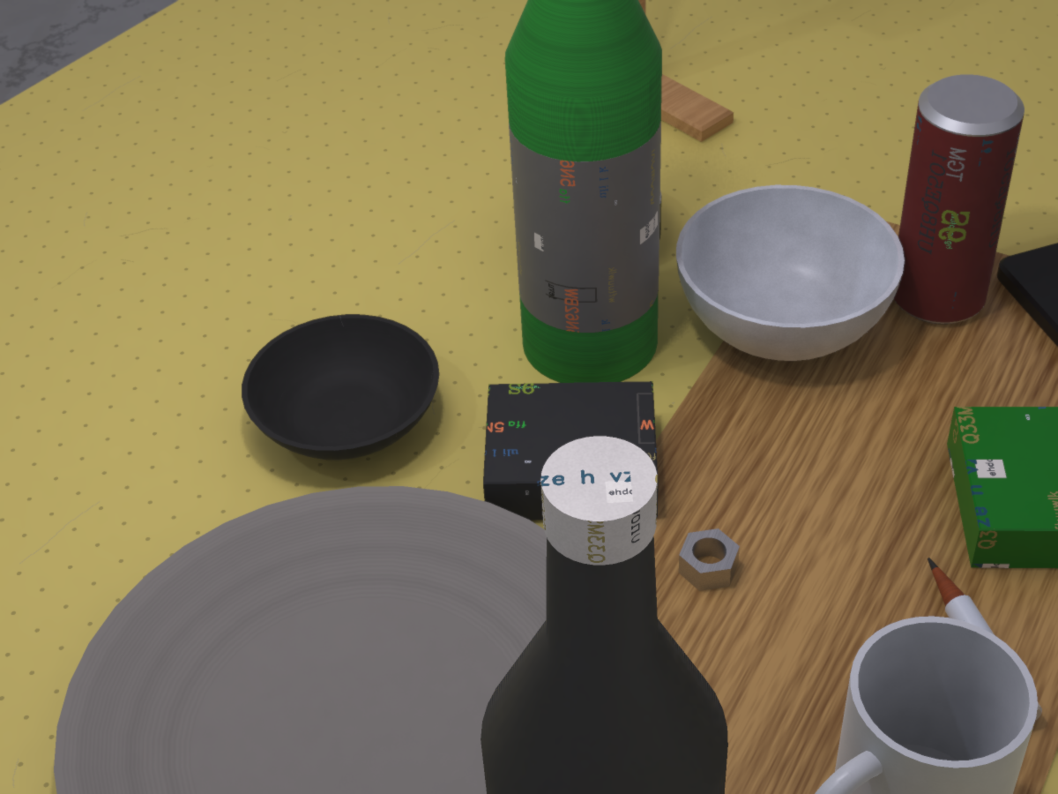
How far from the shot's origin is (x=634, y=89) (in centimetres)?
75.1

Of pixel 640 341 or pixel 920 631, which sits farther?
pixel 640 341

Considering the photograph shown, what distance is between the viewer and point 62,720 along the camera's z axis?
70.1cm

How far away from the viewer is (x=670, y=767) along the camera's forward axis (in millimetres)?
463

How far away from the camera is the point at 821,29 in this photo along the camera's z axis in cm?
112.5

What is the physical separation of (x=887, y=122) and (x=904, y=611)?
1.330ft

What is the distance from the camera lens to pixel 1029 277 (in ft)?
2.96

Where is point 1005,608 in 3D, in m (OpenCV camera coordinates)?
(0.224, 0.099, 0.752)

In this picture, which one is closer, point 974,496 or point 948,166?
point 974,496

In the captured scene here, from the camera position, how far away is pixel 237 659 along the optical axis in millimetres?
745

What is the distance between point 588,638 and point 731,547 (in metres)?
0.34

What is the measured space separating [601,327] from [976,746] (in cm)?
29.2

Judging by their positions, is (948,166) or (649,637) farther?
(948,166)

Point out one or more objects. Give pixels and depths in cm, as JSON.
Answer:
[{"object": "can", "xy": [957, 195], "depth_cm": 83.0}]

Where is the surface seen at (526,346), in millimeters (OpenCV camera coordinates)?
(-1, -28, 885)

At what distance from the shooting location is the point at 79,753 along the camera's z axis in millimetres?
692

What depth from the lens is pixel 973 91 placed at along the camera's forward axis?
2.704 feet

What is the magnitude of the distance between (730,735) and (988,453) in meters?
0.20
